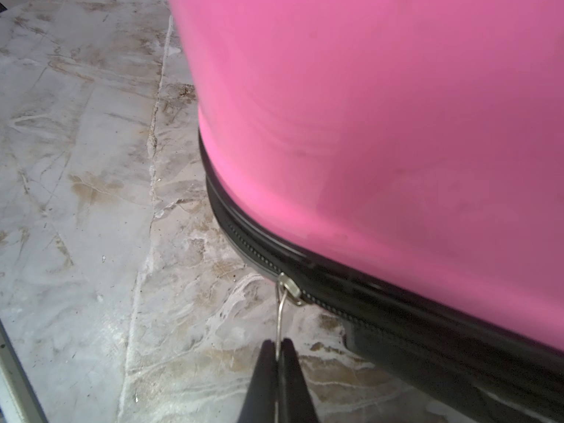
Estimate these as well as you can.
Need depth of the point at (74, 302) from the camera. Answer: 19.7 centimeters
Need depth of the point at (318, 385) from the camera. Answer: 17.5 centimeters
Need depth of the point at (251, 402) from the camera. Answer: 6.5 centimeters
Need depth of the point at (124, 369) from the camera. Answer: 17.8 centimeters
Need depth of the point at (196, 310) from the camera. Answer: 19.5 centimeters
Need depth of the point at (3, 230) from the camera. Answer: 22.1 centimeters
